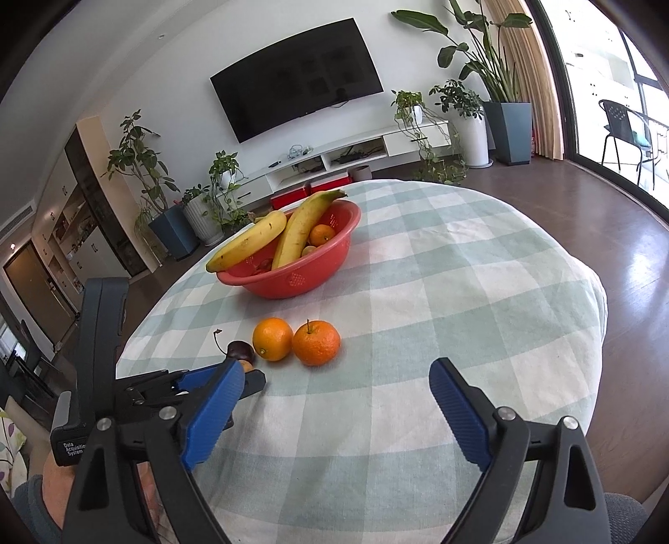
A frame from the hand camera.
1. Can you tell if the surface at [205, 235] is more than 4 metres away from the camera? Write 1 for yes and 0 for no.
0
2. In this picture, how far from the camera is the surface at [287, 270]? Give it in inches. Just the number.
9
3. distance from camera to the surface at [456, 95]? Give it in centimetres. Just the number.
139
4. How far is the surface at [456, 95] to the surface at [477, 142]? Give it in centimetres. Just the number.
42
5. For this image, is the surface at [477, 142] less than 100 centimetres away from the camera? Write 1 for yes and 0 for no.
0
